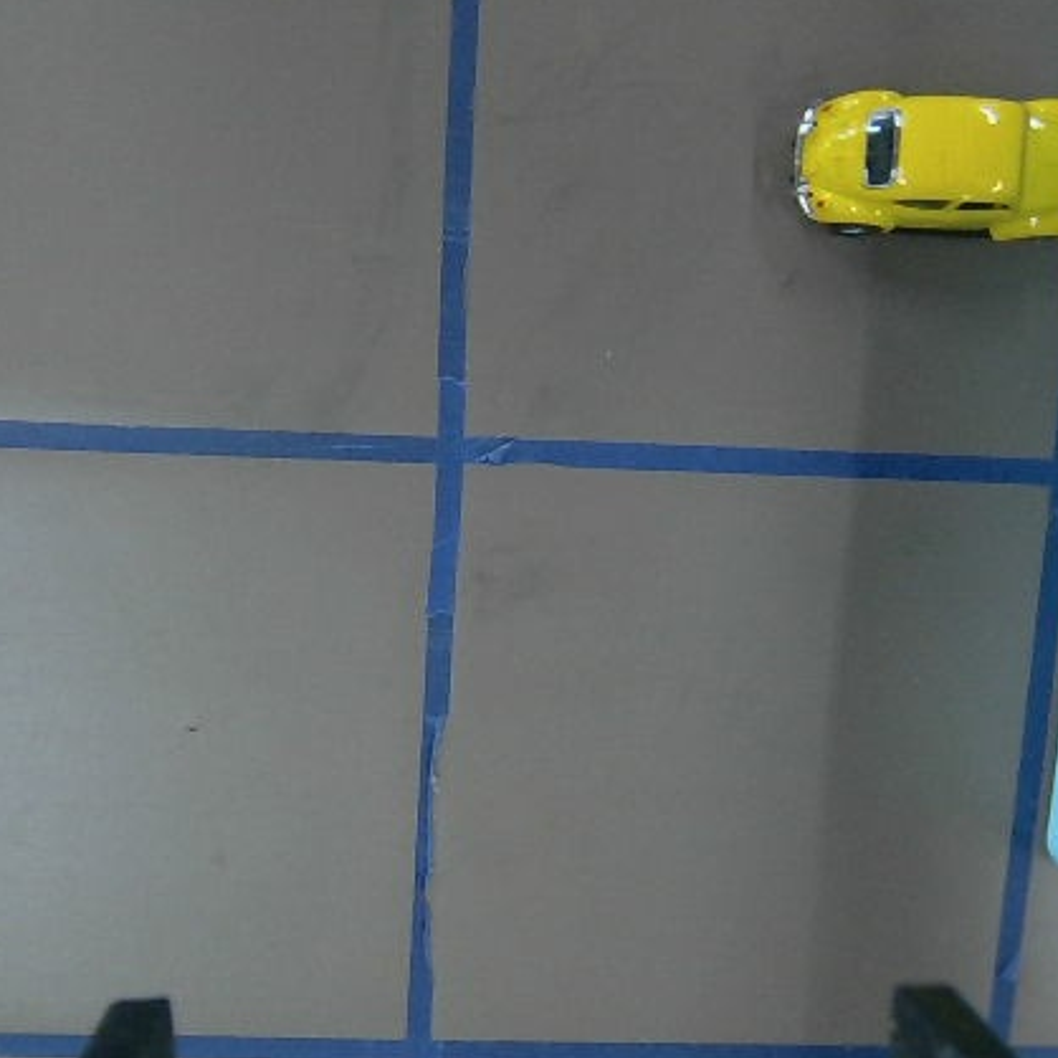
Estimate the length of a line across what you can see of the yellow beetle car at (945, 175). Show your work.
True span ≈ 4.3 cm
Opposite edges: (944, 229), (948, 98)
Apparent span = √((948 - 944)² + (229 - 98)²) = 131 px
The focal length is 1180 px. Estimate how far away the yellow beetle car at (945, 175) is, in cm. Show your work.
Distance = focal length · true span / apparent span = 1180 · 4.3 / 131 = 38.7 cm
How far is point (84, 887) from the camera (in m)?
0.46
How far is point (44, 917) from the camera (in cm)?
46.3
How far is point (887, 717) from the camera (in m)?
0.47
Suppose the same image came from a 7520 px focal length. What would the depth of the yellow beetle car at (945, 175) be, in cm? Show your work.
Distance = focal length · true span / apparent span = 7520 · 4.3 / 131 = 246.8 cm
